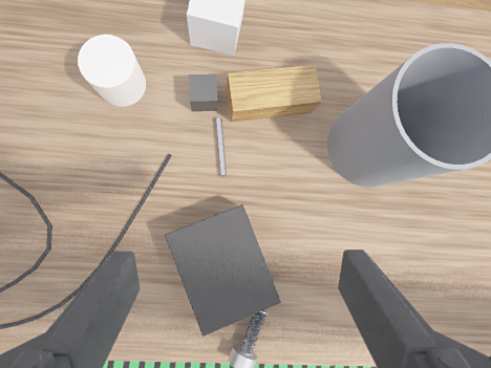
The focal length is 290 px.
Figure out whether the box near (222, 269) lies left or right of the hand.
left
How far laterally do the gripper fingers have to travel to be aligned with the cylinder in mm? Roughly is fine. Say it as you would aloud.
left: ninety-eight millimetres
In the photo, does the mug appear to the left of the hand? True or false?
false
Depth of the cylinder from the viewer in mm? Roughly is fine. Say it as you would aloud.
two hundred twenty-five millimetres
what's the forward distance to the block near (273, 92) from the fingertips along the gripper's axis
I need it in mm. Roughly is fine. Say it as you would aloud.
one hundred seventy-six millimetres
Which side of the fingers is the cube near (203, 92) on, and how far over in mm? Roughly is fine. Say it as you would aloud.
left: thirty millimetres
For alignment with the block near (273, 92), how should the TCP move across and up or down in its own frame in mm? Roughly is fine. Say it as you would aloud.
right: thirty millimetres and up: fifty-six millimetres
